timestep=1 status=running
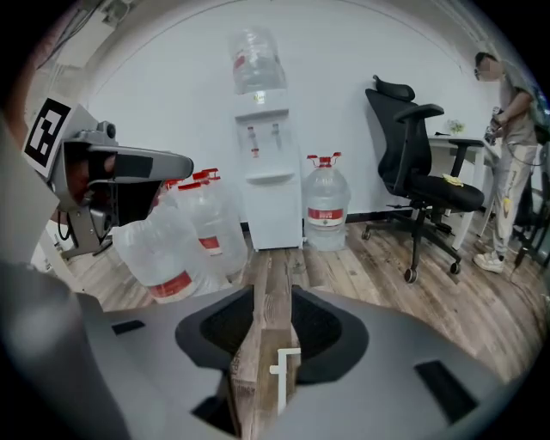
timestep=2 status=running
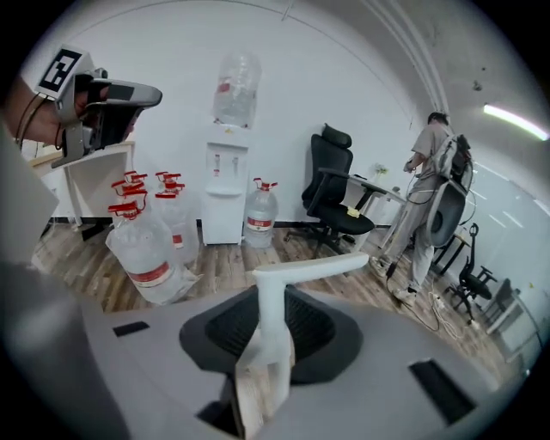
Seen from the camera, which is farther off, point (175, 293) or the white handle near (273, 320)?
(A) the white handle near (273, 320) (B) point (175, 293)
B
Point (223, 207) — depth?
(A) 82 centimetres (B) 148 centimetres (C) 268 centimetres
A
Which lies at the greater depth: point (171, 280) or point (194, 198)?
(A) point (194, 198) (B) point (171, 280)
A
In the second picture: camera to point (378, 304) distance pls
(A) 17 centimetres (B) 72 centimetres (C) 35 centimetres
B
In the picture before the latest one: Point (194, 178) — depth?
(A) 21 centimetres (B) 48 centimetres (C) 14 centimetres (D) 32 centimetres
B
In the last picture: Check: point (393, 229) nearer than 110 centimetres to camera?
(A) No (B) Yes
A
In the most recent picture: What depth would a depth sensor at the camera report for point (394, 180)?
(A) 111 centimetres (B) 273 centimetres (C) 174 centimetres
C
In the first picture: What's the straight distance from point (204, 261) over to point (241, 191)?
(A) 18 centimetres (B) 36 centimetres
B
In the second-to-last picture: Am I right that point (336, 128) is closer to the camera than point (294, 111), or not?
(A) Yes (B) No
B
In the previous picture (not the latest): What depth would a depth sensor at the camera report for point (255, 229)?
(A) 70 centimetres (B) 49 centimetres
A
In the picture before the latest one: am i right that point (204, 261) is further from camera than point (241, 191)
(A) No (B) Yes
A
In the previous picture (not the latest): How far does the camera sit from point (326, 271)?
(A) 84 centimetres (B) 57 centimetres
B
